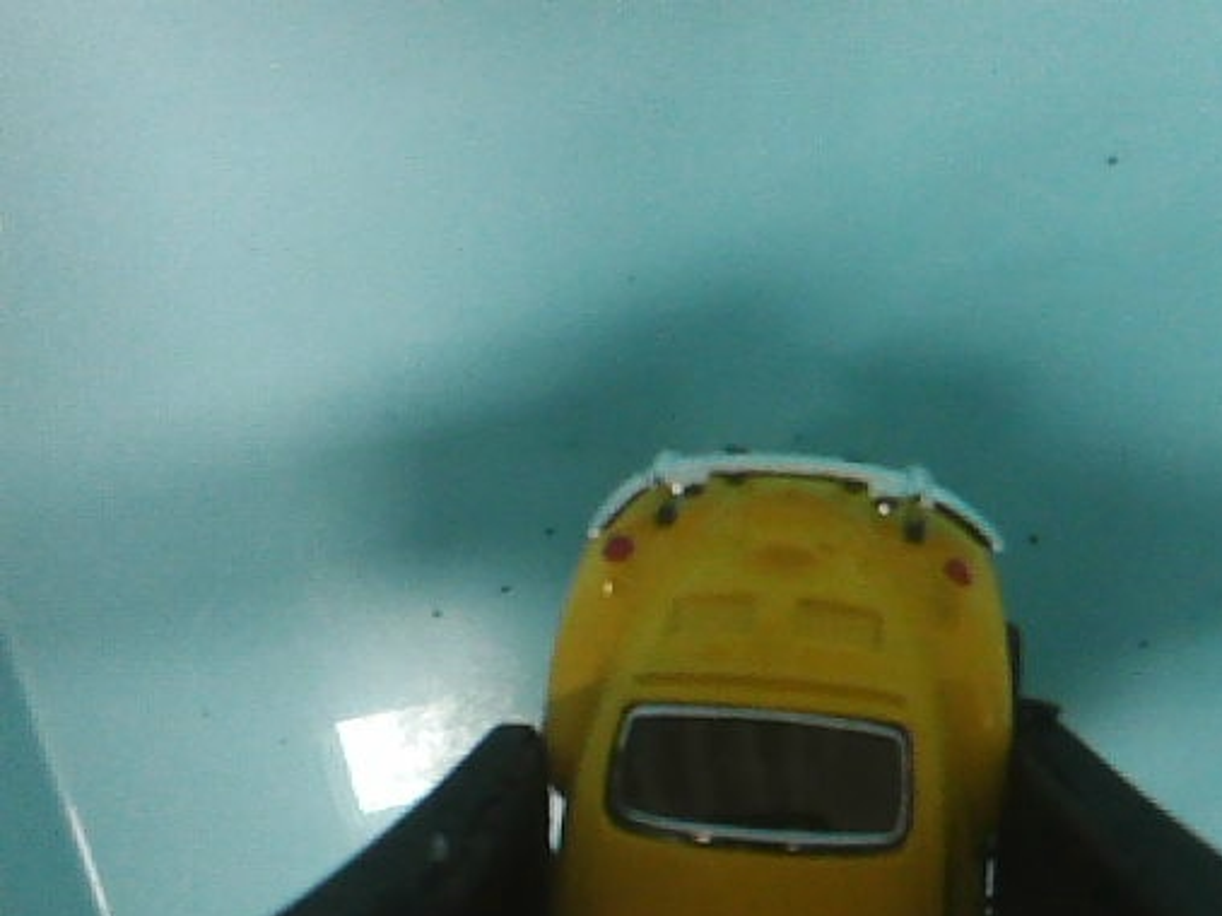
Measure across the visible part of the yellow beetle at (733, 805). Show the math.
Actual size ≈ 3.9 cm
Edges: (567, 805), (999, 805)
Size in pixels = 999 − 567 = 432 px
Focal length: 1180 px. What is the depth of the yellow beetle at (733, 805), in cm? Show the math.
Distance from the camera = focal length × actual size ÷ size in pixels = 1180 × 3.9 ÷ 432 = 10.7 cm
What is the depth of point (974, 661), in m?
0.111
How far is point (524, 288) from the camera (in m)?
0.143
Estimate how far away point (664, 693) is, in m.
0.103
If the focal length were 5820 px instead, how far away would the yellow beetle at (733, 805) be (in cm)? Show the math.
Distance from the camera = focal length × actual size ÷ size in pixels = 5820 × 3.9 ÷ 432 = 52.5 cm
